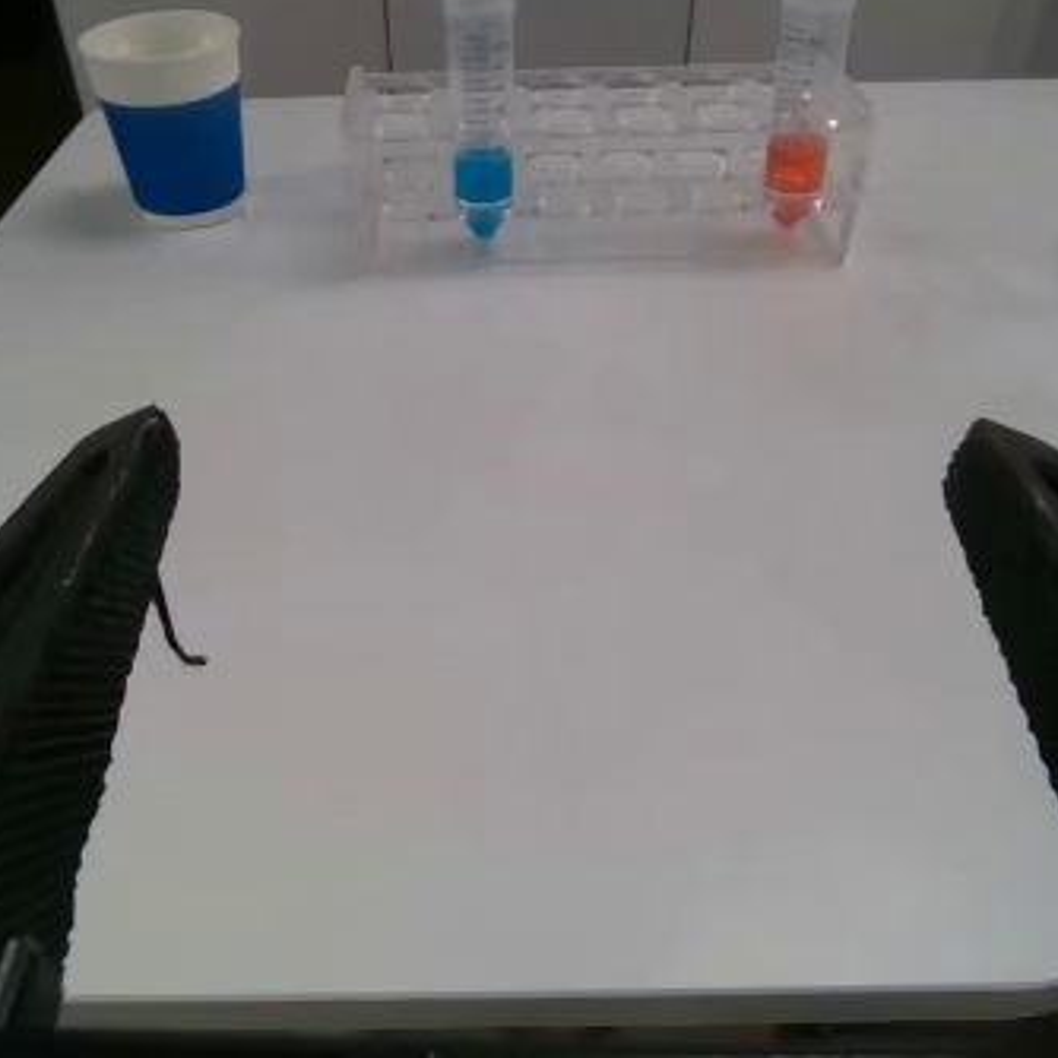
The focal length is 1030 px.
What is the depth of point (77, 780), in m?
0.09
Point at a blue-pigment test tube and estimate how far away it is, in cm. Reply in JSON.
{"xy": [473, 1], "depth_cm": 44.0}
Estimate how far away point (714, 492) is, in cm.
36.9
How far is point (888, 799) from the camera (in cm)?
27.5
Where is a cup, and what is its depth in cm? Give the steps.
Position in the image: (156, 55)
Endpoints: (159, 11), (165, 226)
Apparent size = sqrt((165 - 159)^2 + (226 - 11)^2) = 215 px
Actual size: about 10.9 cm
Depth = focal length * actual size / apparent size = 1030 * 10.9 / 215 = 52.2 cm
